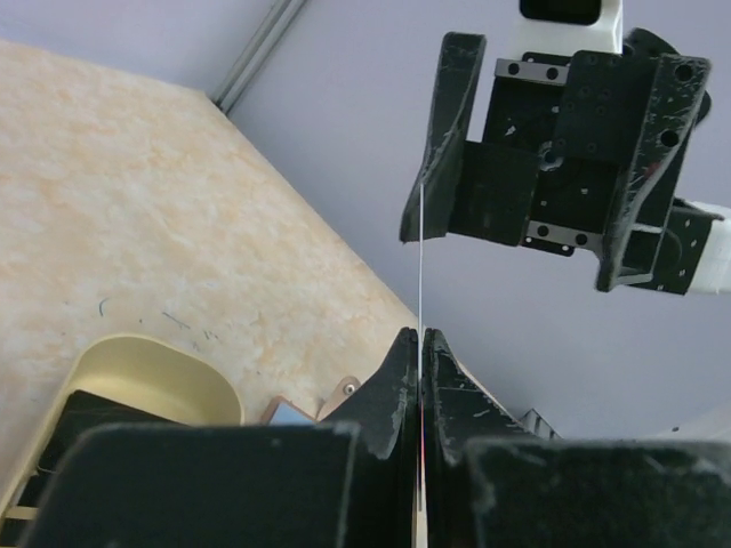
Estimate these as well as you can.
the spot at x=45, y=393-the spot at x=507, y=357 closer to camera = the spot at x=45, y=393
the spot at x=631, y=352-the spot at x=709, y=136 closer to camera = the spot at x=709, y=136
the spot at x=390, y=32-the spot at x=87, y=31 closer to camera = the spot at x=87, y=31
Euclidean distance the spot at x=634, y=276 to the spot at x=87, y=31 = 0.669 metres
the spot at x=634, y=276 distance to camera = 0.215 metres
Distance (the spot at x=631, y=352, the spot at x=390, y=32) = 0.605 metres
distance from the spot at x=709, y=136 to the spot at x=507, y=357 = 0.420 metres
